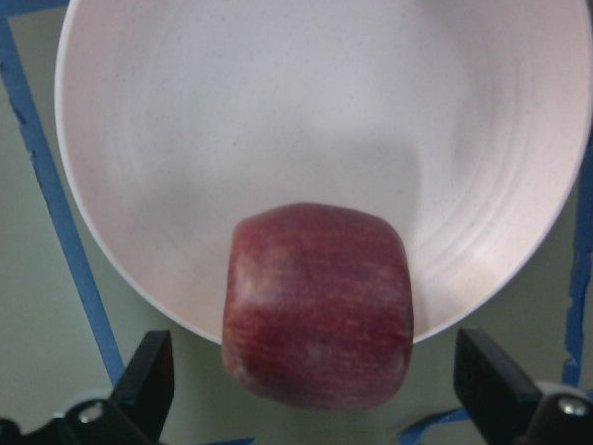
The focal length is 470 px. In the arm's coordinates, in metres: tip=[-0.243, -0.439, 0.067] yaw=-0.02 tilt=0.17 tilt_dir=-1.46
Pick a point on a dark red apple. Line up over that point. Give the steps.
Dark red apple: at (316, 337)
Spot straight below the gripper: (312, 340)
Gap right in the image ~ 0.000 m
Gap up in the image ~ 0.008 m
Image right, in the arm's axes = (cos(yaw), sin(yaw)) = (cos(-0.02), sin(-0.02)) = (1.000, -0.020)
Image up, in the arm's axes = (-sin(yaw), cos(yaw)) = (0.020, 1.000)
Move = gap right * image right + gap up * image up = 0.000 * (1.000, -0.020) + 0.008 * (0.020, 1.000) = (0.000, 0.008) m
Goal = tip + move = (-0.243, -0.439) + (0.000, 0.008) = (-0.243, -0.431) m
Length of the move = sqrt(0.000**2 + 0.008**2) = 0.008 m
Lined up to begin with (within 0.02 m)? 0.008 < 0.02, so yes
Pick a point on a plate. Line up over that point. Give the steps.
Plate: at (428, 109)
Spot straight below the gripper: (312, 340)
Gap right in the image ~ 0.052 m
Gap up in the image ~ 0.068 m
Image right, in the arm's axes = (cos(yaw), sin(yaw)) = (cos(-0.02), sin(-0.02)) = (1.000, -0.020)
Image up, in the arm's axes = (-sin(yaw), cos(yaw)) = (0.020, 1.000)
Move = gap right * image right + gap up * image up = 0.052 * (1.000, -0.020) + 0.068 * (0.020, 1.000) = (0.053, 0.067) m
Goal = tip + move = (-0.243, -0.439) + (0.053, 0.067) = (-0.190, -0.372) m
Length of the move = sqrt(0.053**2 + 0.067**2) = 0.085 m
Lined up to begin with (within 0.02 m)? 0.085 >= 0.02, so no
